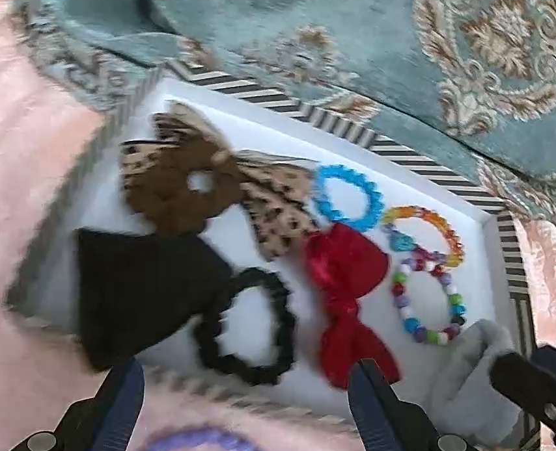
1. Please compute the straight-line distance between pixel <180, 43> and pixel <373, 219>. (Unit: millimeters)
about 232 mm
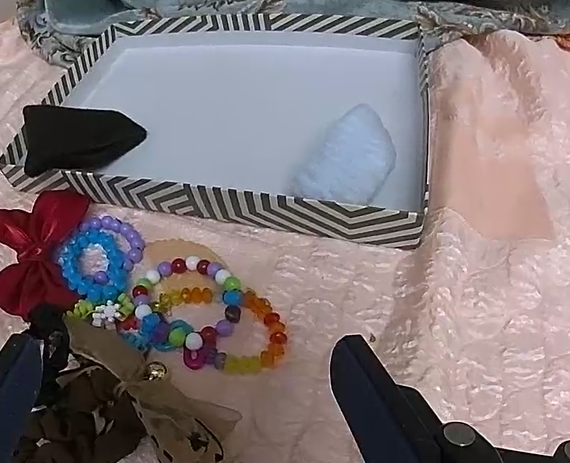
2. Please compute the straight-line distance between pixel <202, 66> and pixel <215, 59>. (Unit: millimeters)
about 16 mm
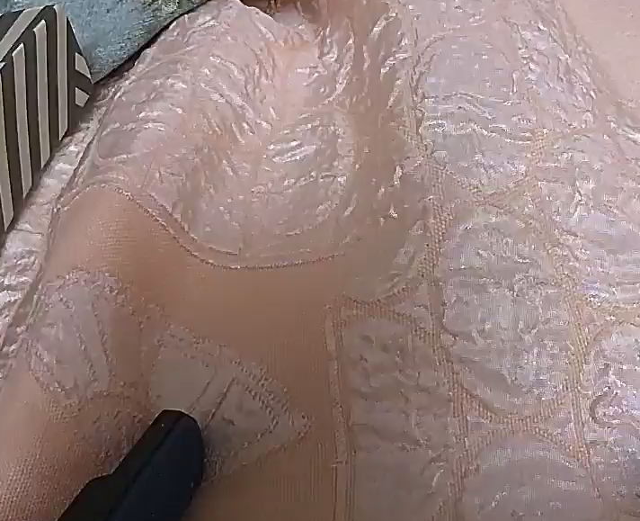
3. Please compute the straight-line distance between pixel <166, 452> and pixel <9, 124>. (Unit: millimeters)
about 102 mm
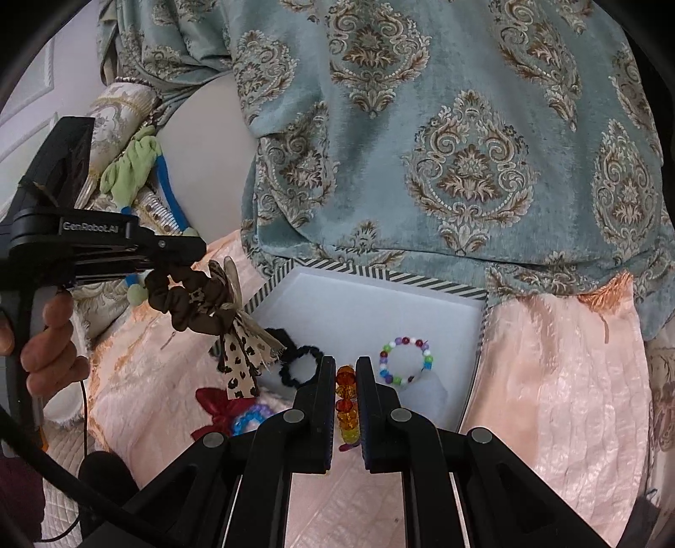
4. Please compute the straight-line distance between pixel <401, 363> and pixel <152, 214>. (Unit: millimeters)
about 888 mm
